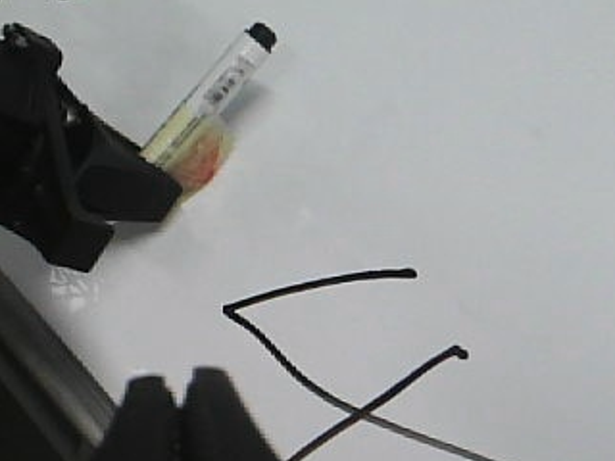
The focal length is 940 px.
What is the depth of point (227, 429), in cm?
9.5
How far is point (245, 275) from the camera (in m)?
0.411
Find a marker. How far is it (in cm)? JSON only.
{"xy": [248, 52], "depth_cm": 42.0}
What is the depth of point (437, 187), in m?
0.390
